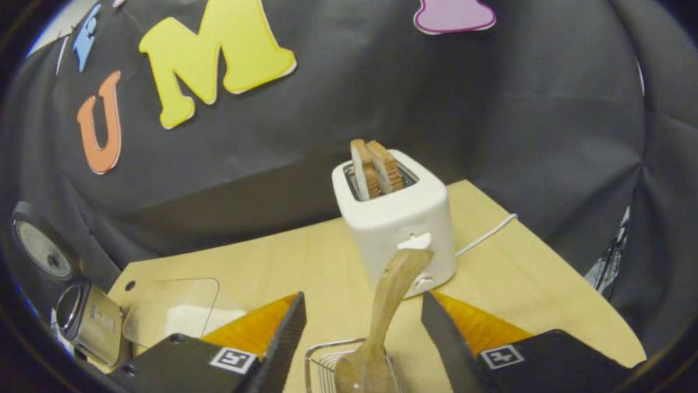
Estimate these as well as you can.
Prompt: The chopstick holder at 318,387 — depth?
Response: approx. 8.2 inches

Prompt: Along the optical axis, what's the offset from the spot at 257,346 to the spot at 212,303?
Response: approx. 12.2 inches

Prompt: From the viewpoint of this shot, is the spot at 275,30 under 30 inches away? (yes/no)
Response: yes

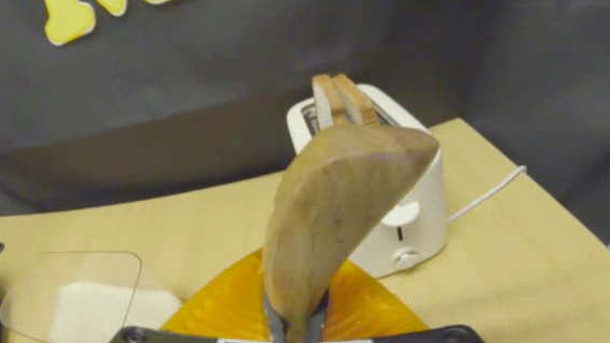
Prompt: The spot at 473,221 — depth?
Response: approx. 15.1 inches

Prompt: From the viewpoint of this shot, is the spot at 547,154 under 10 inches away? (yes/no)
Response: no

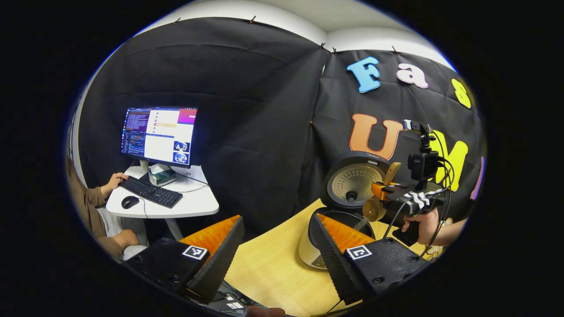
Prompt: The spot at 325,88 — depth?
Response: approx. 34.2 inches

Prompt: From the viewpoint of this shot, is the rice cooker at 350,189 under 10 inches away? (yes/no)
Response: no

